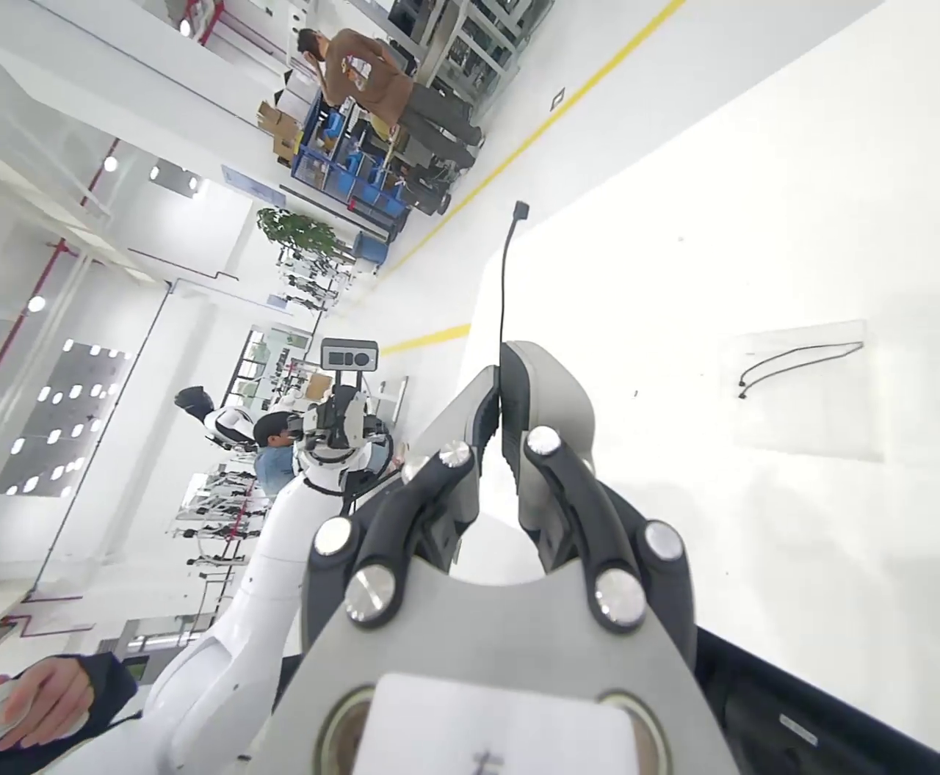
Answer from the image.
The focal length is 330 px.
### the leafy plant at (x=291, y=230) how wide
Roughly 590 mm.

